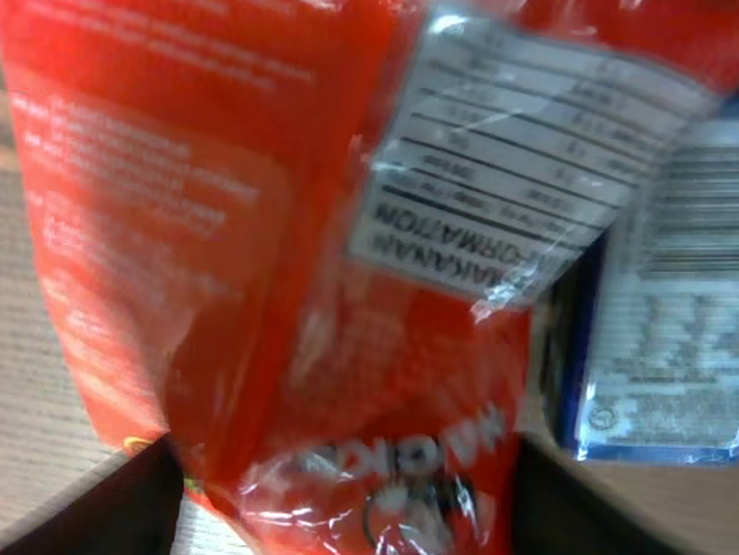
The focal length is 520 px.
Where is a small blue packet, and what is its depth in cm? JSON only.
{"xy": [672, 299], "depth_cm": 10.0}
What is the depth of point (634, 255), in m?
0.097
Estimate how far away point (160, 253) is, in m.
0.081
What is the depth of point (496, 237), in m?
0.074
